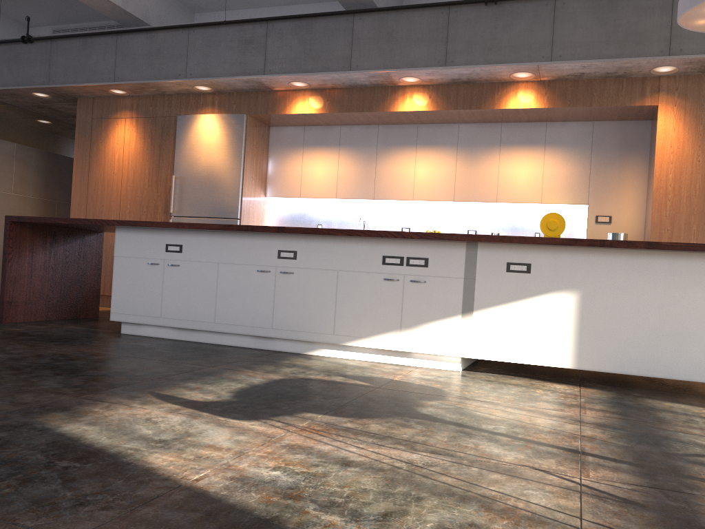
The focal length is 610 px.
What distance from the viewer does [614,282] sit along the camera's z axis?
396 centimetres

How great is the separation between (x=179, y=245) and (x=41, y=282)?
178cm

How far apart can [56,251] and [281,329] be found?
9.09 ft

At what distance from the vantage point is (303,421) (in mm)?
2607

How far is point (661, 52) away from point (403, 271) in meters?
3.17

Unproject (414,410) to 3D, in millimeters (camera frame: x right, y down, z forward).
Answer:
(174, 643, 2963)

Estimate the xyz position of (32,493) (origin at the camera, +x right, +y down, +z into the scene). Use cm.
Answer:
(-93, 58, 164)

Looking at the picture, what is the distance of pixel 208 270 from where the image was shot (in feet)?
16.1

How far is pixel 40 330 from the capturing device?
5106 millimetres

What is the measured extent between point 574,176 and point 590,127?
0.54m

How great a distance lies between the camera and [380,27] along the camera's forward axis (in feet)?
20.4

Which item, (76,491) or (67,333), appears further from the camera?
(67,333)

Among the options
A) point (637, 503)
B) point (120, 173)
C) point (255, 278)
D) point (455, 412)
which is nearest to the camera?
point (637, 503)

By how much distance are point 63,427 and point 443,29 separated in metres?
5.11

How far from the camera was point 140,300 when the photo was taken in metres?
5.12

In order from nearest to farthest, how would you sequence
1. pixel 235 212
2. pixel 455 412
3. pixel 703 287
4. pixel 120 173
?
pixel 455 412 < pixel 703 287 < pixel 235 212 < pixel 120 173

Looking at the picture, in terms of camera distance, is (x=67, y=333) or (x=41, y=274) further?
(x=41, y=274)

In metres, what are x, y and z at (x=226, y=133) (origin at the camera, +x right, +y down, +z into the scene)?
(-1.80, -1.72, 7.24)

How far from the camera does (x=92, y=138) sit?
26.0 feet

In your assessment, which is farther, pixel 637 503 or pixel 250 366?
pixel 250 366

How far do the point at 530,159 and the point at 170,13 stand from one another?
4.84m

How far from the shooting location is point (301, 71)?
6476 millimetres

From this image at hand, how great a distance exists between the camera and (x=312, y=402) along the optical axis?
2.99 meters
